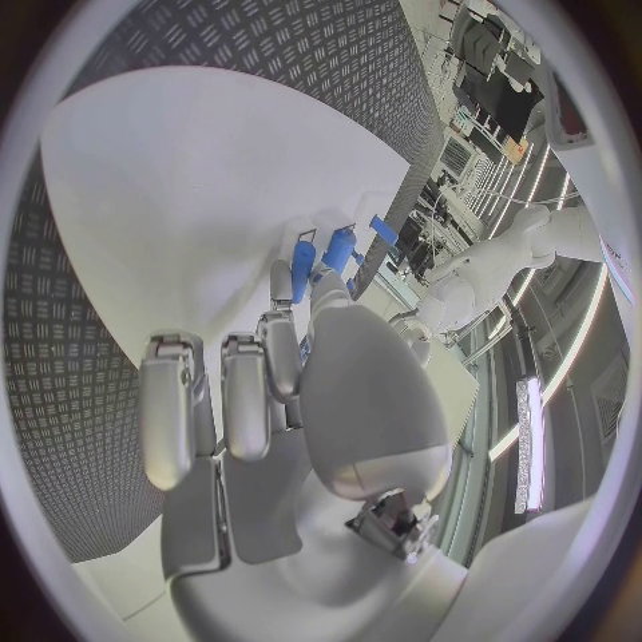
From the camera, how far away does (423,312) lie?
0.325 metres
